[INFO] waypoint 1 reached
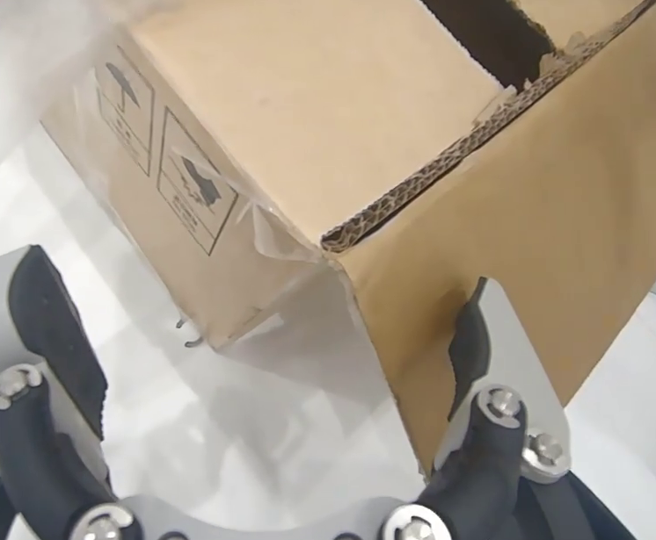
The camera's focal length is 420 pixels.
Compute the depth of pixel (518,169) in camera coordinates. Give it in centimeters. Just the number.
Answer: 14.9
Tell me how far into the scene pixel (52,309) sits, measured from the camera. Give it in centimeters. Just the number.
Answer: 9.3
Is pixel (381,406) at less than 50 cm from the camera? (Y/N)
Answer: Y
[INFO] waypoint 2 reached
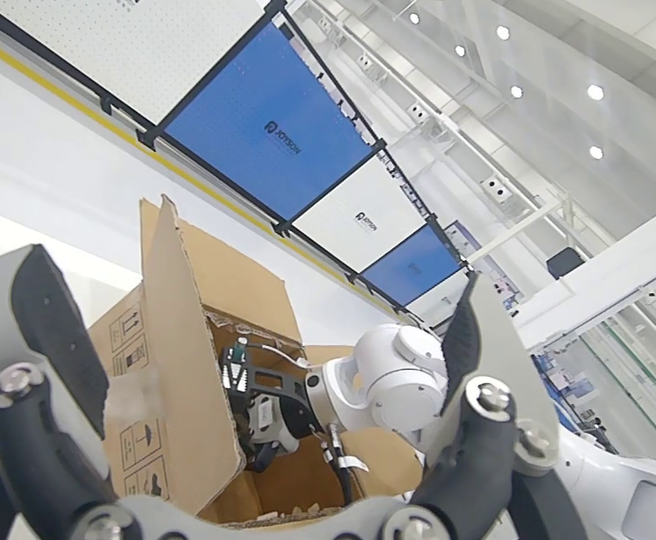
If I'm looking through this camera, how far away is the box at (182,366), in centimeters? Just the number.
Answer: 31.2
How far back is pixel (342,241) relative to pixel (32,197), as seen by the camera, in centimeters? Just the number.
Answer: 260.7
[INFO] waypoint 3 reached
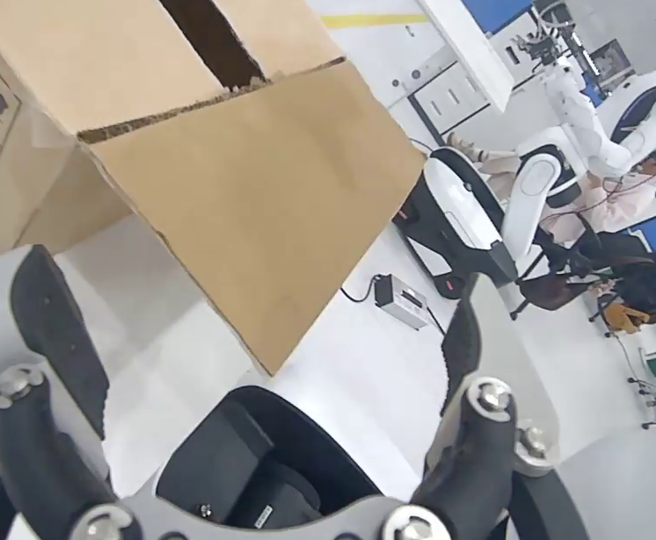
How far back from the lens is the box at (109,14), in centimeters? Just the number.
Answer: 18.2
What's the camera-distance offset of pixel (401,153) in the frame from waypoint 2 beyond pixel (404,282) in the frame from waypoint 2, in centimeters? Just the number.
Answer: 206.9
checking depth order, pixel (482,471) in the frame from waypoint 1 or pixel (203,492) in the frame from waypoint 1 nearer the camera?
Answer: pixel (482,471) in the frame from waypoint 1
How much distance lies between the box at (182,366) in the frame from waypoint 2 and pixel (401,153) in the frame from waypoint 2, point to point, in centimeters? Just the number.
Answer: 709.7
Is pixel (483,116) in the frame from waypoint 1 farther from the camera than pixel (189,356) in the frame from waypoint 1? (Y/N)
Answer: N
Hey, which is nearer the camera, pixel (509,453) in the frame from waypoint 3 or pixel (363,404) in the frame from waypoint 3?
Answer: pixel (509,453) in the frame from waypoint 3
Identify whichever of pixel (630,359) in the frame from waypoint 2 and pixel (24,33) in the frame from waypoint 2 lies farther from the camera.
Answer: pixel (630,359) in the frame from waypoint 2
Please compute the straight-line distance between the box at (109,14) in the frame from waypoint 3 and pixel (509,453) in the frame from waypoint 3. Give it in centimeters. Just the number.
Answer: 23.1
